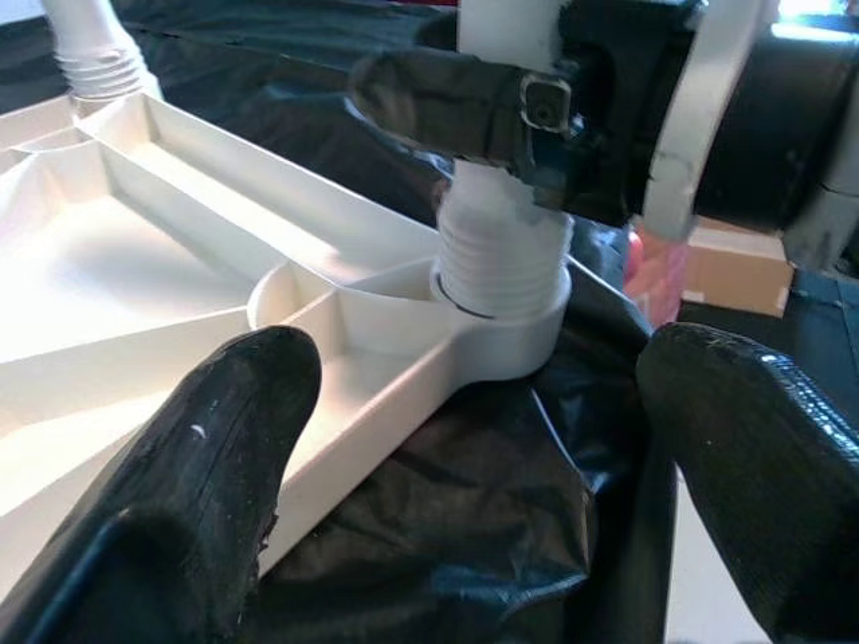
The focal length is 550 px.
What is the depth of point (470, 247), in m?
0.18
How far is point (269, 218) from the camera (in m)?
0.28
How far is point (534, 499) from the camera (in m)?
0.17
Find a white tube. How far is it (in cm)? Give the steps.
Location: (99, 59)
Endpoints: (61, 66), (128, 35)
Apparent span = √((128 − 61)² + (66 − 35)²) = 74 px
Physical span ≈ 4.3 cm
Distance from the camera = focal length × physical span ÷ apparent span = 550 × 4.3 ÷ 74 = 32.0 cm
